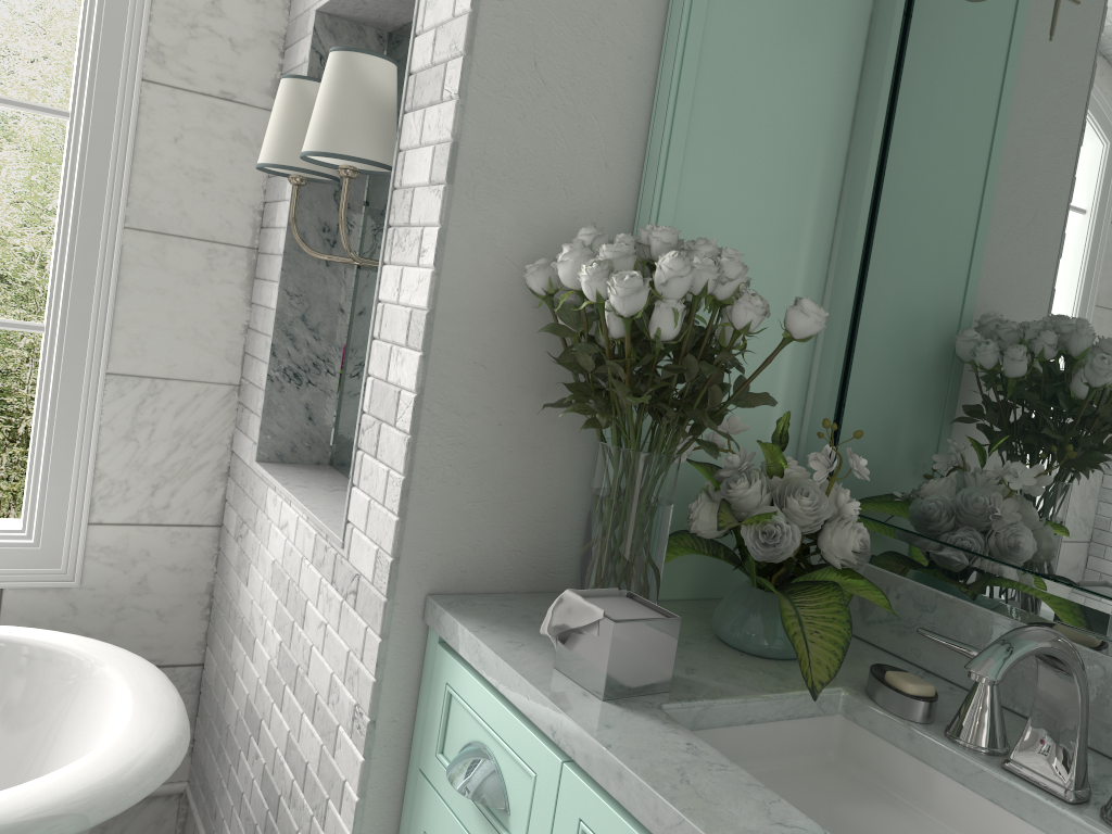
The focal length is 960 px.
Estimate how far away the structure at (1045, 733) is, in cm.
115.3
